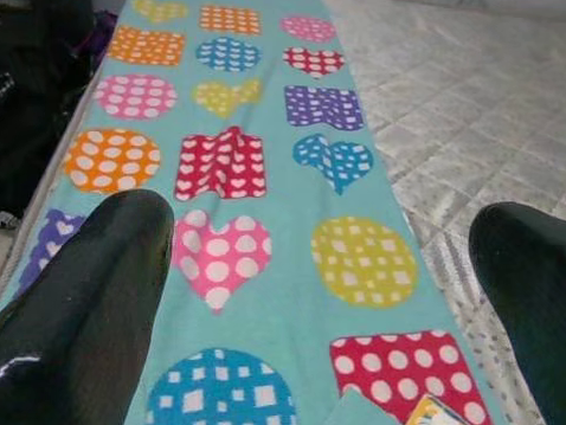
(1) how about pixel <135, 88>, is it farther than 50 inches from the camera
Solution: No
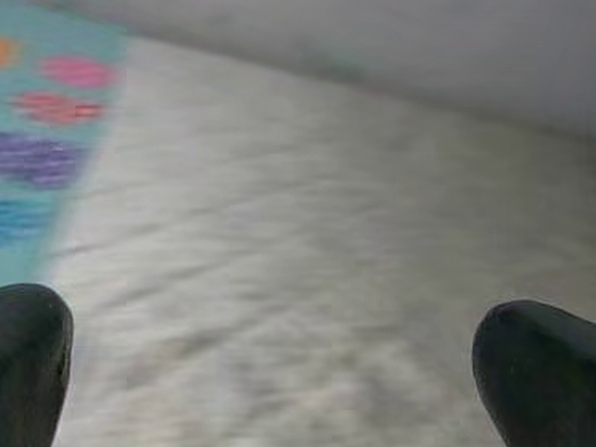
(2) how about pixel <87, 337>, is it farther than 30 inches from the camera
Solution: No
